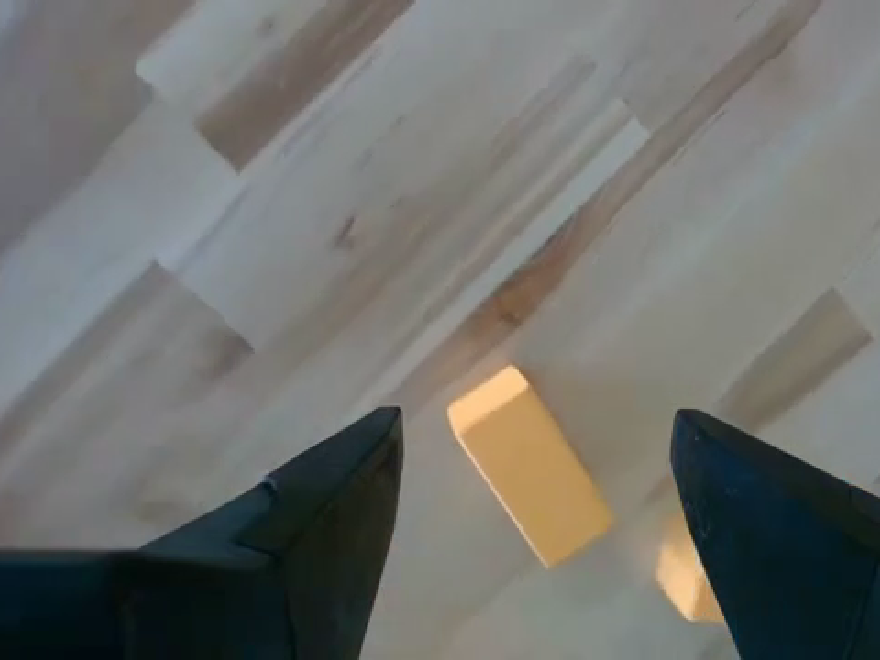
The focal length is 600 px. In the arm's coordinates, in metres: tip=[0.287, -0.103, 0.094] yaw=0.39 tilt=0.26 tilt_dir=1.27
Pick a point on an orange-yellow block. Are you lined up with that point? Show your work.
Orange-yellow block: at (508, 431)
Spot straight below the gripper: (472, 345)
Gap right in the picture ≈ 0.008 m
Gap up in the picture ≈ -0.024 m
Picture right, in the arm's axes = (cos(yaw), sin(yaw)) = (cos(0.39), sin(0.39)) = (0.925, 0.380)
Picture up, in the arm's axes = (-sin(yaw), cos(yaw)) = (-0.380, 0.925)
Move = gap right * picture right + gap up * picture up = 0.008 * (0.925, 0.380) + (-0.024) * (-0.380, 0.925) = (0.017, -0.019) m
Target = tip + move = (0.287, -0.103) + (0.017, -0.019) = (0.304, -0.122) m
Distance to move = sqrt(0.017^2 + (-0.019)^2) = 0.025 m
Lined up (within 0.02 m)? 0.025 >= 0.02, so no
